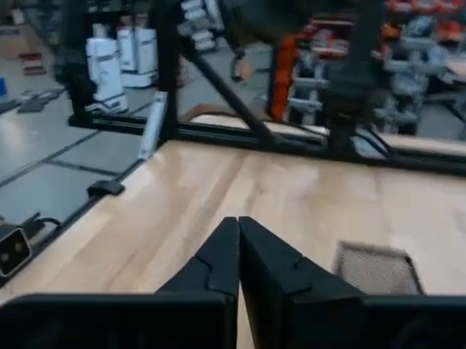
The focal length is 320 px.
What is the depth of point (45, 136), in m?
2.883
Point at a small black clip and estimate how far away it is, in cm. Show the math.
Position in the image: (105, 187)
Endpoints: (87, 189), (123, 186)
Size in the image = sqrt((123 - 87)^2 + (189 - 186)^2) = 36 px
Physical size ≈ 6.0 cm
Depth = focal length * physical size / size in the image = 320 * 6.0 / 36 = 53.3 cm
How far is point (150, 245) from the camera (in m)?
0.400
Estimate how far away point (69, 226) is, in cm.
43.4
